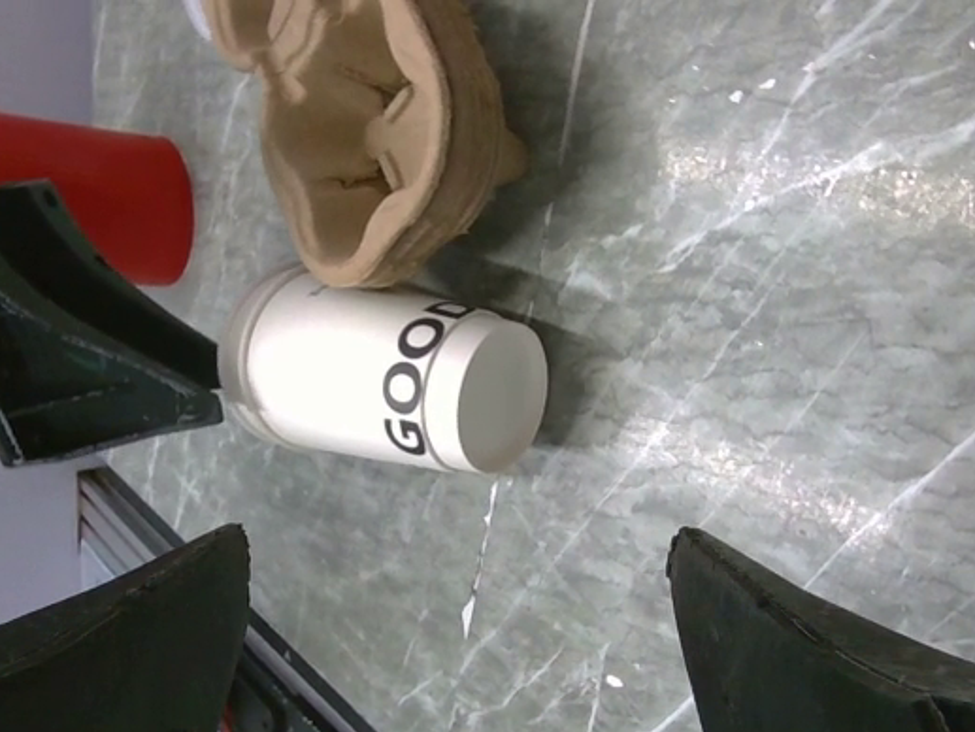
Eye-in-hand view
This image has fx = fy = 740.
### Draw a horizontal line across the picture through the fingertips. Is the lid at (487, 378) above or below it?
Above

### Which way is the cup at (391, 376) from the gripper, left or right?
Left

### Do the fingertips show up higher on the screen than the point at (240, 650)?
Yes

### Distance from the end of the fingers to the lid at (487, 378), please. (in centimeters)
14 centimeters

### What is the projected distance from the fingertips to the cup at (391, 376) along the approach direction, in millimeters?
119 millimeters

